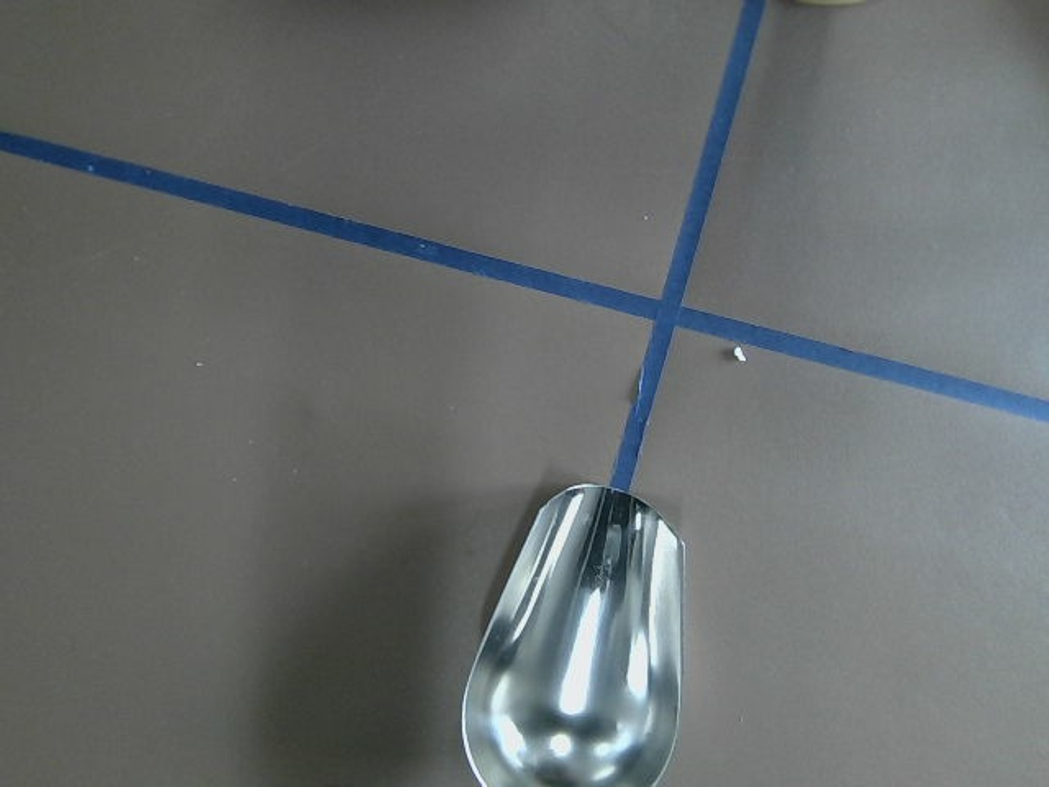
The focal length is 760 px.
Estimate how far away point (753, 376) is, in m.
0.367
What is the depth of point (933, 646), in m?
0.373
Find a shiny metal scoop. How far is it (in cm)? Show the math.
Position in the image: (574, 689)
Endpoints: (485, 635), (680, 638)
Apparent span = sqrt((680 - 485)**2 + (638 - 635)**2) = 195 px
True span ~ 9.3 cm
Distance from the camera = focal length * true span / apparent span = 760 * 9.3 / 195 = 36.2 cm
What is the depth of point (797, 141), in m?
0.360
